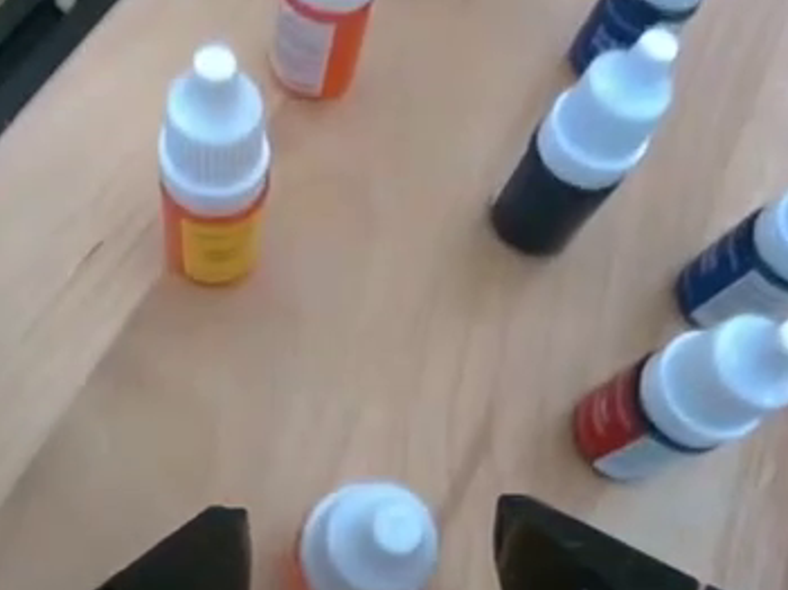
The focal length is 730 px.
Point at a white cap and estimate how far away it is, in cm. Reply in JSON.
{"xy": [370, 532], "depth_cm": 8.7}
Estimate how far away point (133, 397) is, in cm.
13.3
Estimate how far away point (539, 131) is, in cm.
13.1
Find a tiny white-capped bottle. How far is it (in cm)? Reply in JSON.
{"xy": [215, 149], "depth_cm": 10.9}
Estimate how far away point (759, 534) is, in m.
0.138
